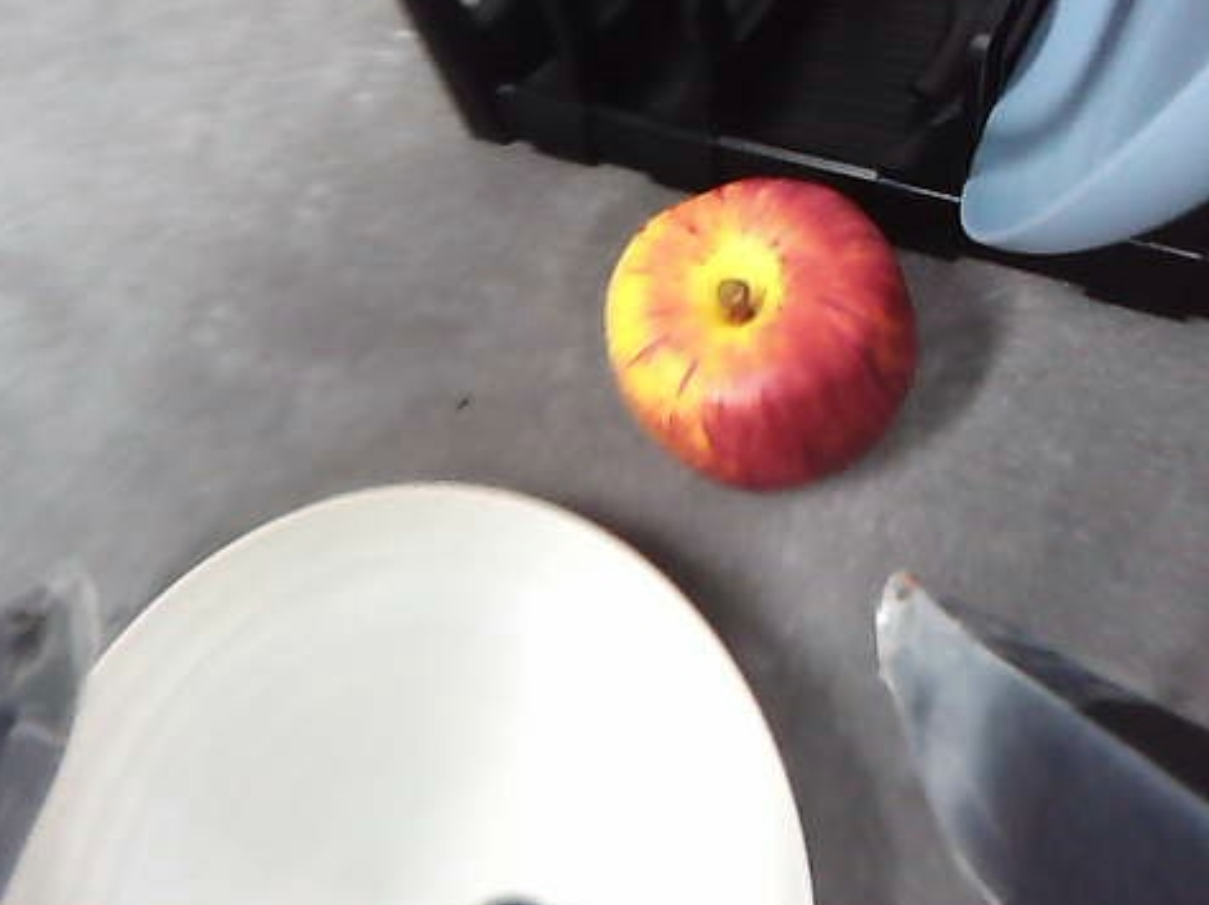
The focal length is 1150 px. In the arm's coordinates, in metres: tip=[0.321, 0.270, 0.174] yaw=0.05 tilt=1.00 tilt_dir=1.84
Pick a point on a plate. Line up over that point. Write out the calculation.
Plate: pixel (428, 706)
Going straight down, the gripper lands at: (702, 874)
Error right in the image ≈ -0.068 m
Error up in the image ≈ 0.045 m
Image right, in the arm's axes = (cos(yaw), sin(yaw)) = (cos(0.05), sin(0.05)) = (0.999, 0.050)
Image up, in the arm's axes = (-sin(yaw), cos(yaw)) = (-0.050, 0.999)
Move = error right × image right + error up × image up = -0.068 × (0.999, 0.050) + 0.045 × (-0.050, 0.999) = (-0.070, 0.042) m
New position = tip + move = (0.321, 0.270) + (-0.070, 0.042) = (0.251, 0.312) m
Distance to move = √((-0.070)² + 0.042²) = 0.082 m
Lined up to begin with (within 0.02 m)? 0.082 ≥ 0.02, so no
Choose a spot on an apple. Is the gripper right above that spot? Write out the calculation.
Apple: pixel (762, 336)
Going straight down, the gripper lands at: (702, 874)
Error right in the image ≈ 0.032 m
Error up in the image ≈ 0.097 m
Image right, in the arm's axes = (cos(yaw), sin(yaw)) = (cos(0.05), sin(0.05)) = (0.999, 0.050)
Image up, in the arm's axes = (-sin(yaw), cos(yaw)) = (-0.050, 0.999)
Move = error right × image right + error up × image up = 0.032 × (0.999, 0.050) + 0.097 × (-0.050, 0.999) = (0.027, 0.099) m
New position = tip + move = (0.321, 0.270) + (0.027, 0.099) = (0.348, 0.369) m
Distance to move = √(0.027² + 0.099²) = 0.103 m
Lined up (within 0.02 m)? 0.103 ≥ 0.02, so no
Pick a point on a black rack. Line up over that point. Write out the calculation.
Black rack: pixel (706, 19)
Going straight down, the gripper lands at: (702, 874)
Error right in the image ≈ 0.030 m
Error up in the image ≈ 0.189 m
Image right, in the arm's axes = (cos(yaw), sin(yaw)) = (cos(0.05), sin(0.05)) = (0.999, 0.050)
Image up, in the arm's axes = (-sin(yaw), cos(yaw)) = (-0.050, 0.999)
Move = error right × image right + error up × image up = 0.030 × (0.999, 0.050) + 0.189 × (-0.050, 0.999) = (0.021, 0.190) m
New position = tip + move = (0.321, 0.270) + (0.021, 0.190) = (0.342, 0.460) m
Distance to move = √(0.021² + 0.190²) = 0.191 m
Lined up to begin with (within 0.02 m)? 0.191 ≥ 0.02, so no
